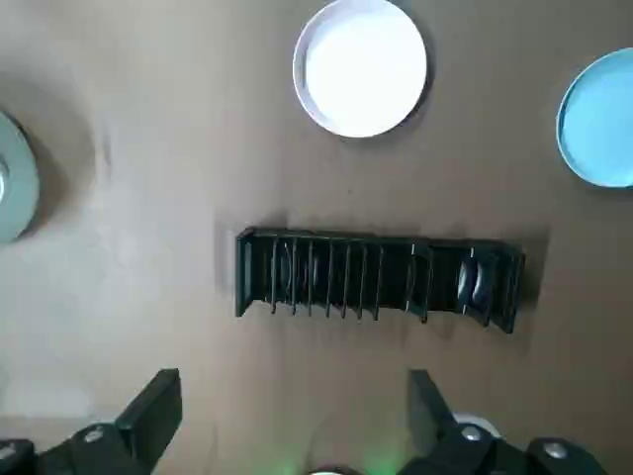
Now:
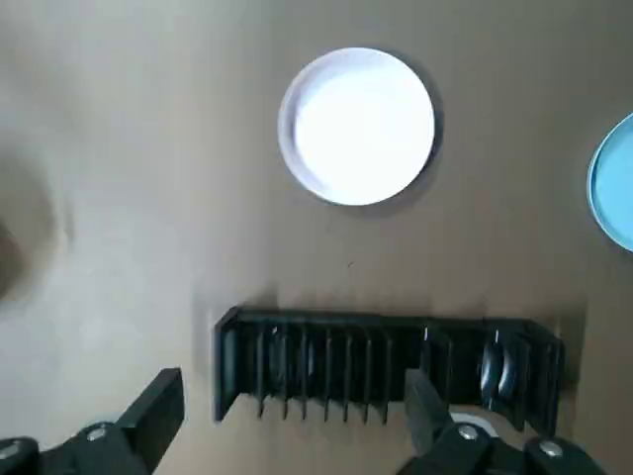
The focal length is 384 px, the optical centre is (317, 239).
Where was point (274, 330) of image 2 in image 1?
[285, 244]
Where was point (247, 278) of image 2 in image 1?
[262, 202]
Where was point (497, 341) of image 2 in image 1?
[472, 257]
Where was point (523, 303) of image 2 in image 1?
[497, 226]
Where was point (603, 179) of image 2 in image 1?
[569, 121]
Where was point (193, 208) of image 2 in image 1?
[215, 140]
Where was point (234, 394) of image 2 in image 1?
[251, 299]
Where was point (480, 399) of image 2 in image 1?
[455, 306]
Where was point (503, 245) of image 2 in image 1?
[482, 176]
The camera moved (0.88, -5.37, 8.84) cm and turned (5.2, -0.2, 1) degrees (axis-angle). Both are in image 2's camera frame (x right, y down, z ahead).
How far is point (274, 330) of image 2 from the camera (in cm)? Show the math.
Same point in image 1: (285, 244)
Lens distortion: small
Corrected for the turn = (285, 244) rotated by (-5.2, 0.2, -1) degrees = (287, 280)
Parallax in y = 280 − 330 = -50 px
Pixels from centre = 280 − 239 = 41 px
Depth = (focal length × move down − pixels from centre × move ahead) / parallax = (384 × (-5.37) − 41 × 8.84) / (-50) = (-2062.08 − 362.44) / (-50) = -2424.52 / (-50) = 48.5 cm
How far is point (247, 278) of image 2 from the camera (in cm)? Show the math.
Same point in image 1: (262, 202)
Lens distortion: small
Corrected for the turn = (262, 202) rotated by (-5.2, 0.2, -1) degrees = (263, 238)
Parallax in y = 238 − 278 = -40 px
Pixels from centre = 238 − 239 = -1 px
Depth = (focal length × move down − pixels from centre × move ahead) / parallax = (384 × (-5.37) − (-1) × 8.84) / (-40) = (-2062.08 − (-8.84)) / (-40) = -2053.24 / (-40) = 51.3 cm
